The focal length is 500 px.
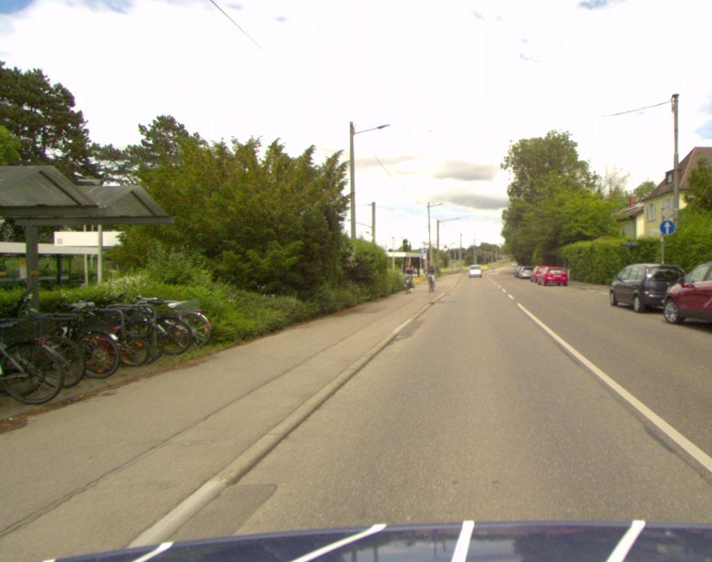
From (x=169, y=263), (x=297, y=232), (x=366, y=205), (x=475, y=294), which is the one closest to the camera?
(x=169, y=263)

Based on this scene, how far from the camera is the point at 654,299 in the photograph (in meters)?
14.1

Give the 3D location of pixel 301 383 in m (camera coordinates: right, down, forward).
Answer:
(-0.70, 1.49, 7.73)

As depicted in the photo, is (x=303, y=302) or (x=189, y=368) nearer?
(x=189, y=368)

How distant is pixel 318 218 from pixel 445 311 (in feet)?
19.9

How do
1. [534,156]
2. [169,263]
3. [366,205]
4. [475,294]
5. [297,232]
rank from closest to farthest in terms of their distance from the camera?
[169,263]
[297,232]
[475,294]
[366,205]
[534,156]

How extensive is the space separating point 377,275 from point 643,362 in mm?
15348

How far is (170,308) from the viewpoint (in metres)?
11.0

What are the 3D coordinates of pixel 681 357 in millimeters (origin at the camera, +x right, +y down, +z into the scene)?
(5809, 1388, 8003)

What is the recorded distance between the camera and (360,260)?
21413 millimetres

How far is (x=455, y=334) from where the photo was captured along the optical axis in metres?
12.0

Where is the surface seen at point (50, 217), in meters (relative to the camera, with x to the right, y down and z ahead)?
(-3.71, -0.81, 7.42)

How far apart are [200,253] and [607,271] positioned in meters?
27.3

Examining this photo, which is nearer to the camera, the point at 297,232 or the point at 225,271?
the point at 225,271

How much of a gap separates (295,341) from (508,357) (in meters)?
5.14

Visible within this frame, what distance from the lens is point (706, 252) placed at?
53.7 feet

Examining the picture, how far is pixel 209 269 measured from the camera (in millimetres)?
13662

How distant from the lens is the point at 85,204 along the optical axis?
7962 mm

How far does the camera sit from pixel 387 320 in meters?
15.4

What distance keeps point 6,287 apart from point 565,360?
88.7 feet

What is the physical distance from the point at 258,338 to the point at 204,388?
14.1 feet

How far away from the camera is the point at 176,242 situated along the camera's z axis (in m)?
13.8

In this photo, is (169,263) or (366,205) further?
(366,205)
